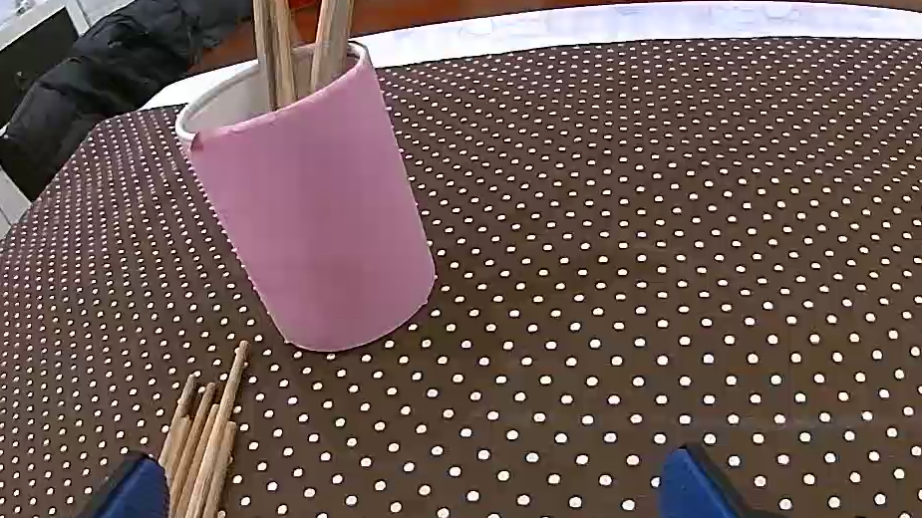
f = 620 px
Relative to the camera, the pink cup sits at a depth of 21.8 cm.
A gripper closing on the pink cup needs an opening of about 7.5 cm.
